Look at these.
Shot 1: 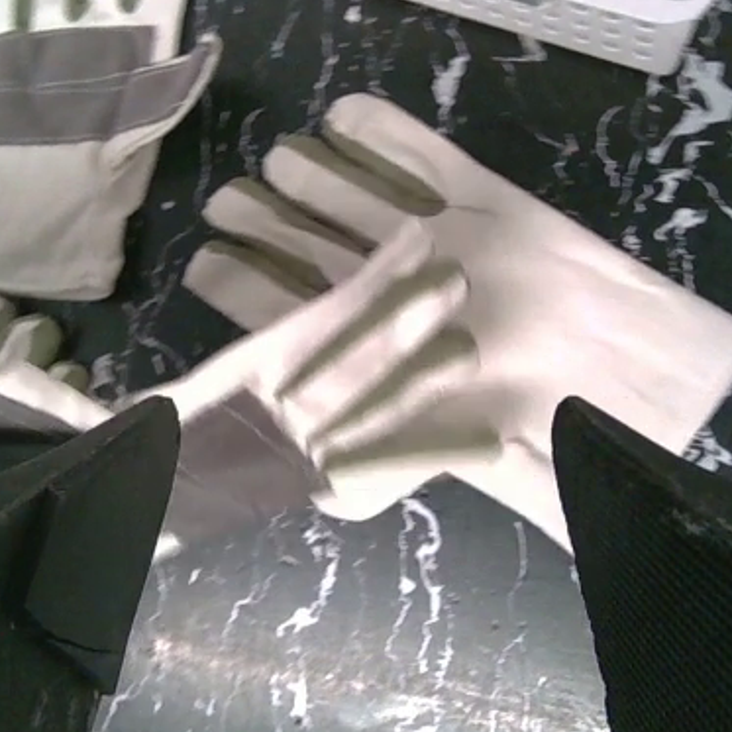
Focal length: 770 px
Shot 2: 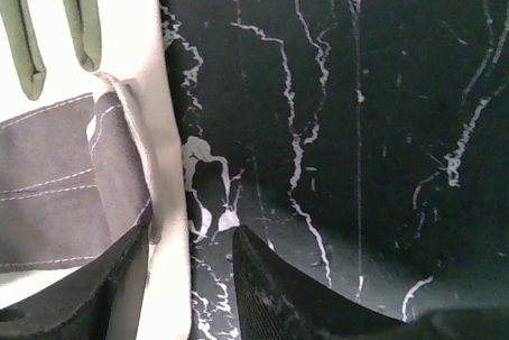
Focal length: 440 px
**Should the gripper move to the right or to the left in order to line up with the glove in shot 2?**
left

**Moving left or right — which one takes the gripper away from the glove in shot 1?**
right

